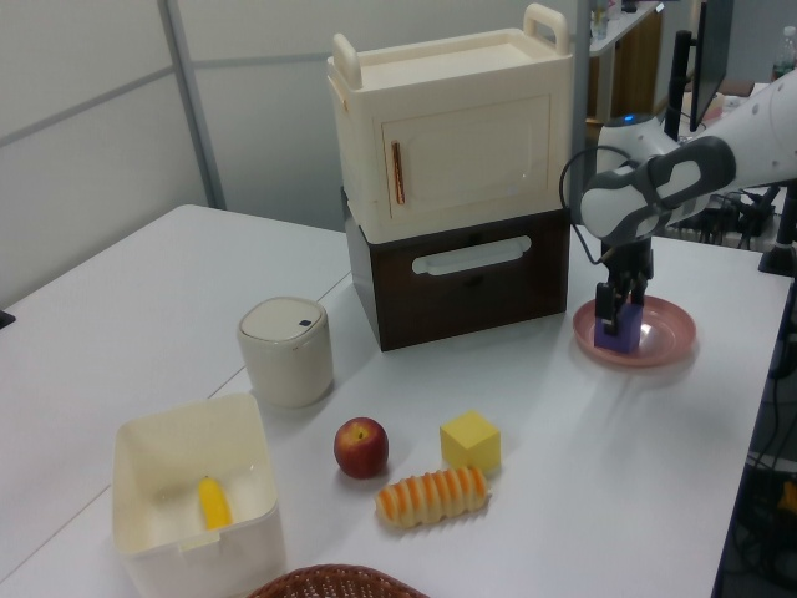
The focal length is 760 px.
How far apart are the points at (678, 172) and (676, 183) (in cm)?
1.4
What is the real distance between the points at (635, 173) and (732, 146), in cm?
13.3
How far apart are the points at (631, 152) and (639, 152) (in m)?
0.01
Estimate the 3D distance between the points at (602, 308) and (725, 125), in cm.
42.1
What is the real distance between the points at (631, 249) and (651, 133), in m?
0.19
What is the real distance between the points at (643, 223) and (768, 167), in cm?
19.5
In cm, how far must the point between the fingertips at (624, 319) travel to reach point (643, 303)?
4.7
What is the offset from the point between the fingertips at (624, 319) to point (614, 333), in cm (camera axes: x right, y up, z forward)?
-2.7, -2.1, -3.6
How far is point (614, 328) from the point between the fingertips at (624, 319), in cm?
5.1
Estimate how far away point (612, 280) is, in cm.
118.8
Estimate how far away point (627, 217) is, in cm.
97.1
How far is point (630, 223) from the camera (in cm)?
97.6
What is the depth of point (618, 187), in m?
0.97
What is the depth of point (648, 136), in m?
1.05
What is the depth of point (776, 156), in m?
0.80
